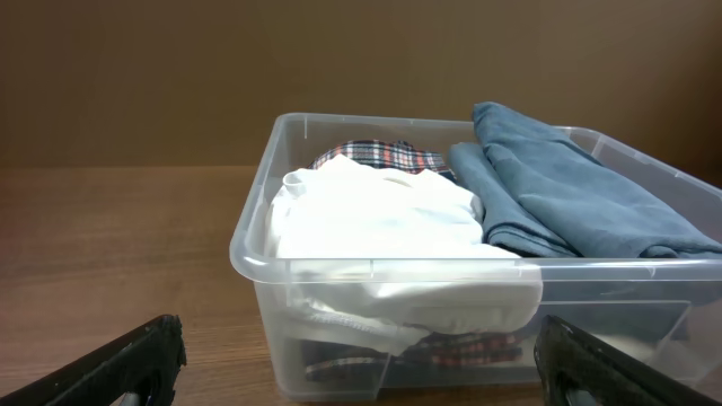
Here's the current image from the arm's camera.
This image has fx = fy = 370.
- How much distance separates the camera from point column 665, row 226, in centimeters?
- 27.0 centimeters
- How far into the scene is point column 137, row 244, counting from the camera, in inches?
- 15.9 inches
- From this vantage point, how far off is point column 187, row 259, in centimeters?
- 38.6 centimeters
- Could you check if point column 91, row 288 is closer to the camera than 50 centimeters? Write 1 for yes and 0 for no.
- 1
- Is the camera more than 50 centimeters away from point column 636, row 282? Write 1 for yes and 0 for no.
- 0
